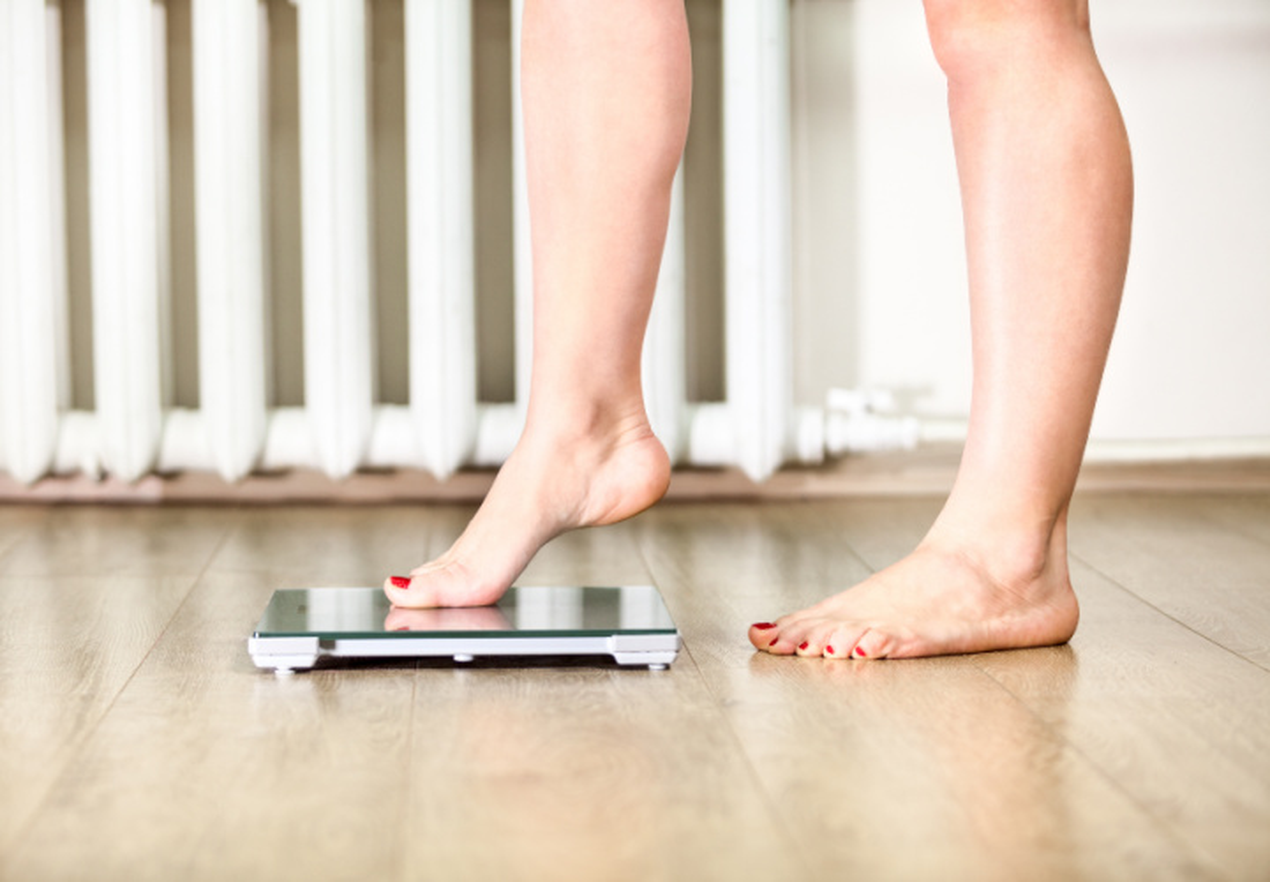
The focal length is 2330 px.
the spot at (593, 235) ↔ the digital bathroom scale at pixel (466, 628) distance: 0.34 metres
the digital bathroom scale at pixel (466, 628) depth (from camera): 1.66 metres
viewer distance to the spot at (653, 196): 1.81 metres
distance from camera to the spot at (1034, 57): 1.71 metres
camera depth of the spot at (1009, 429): 1.71 metres
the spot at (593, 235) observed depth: 1.80 metres
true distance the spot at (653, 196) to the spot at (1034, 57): 0.31 metres
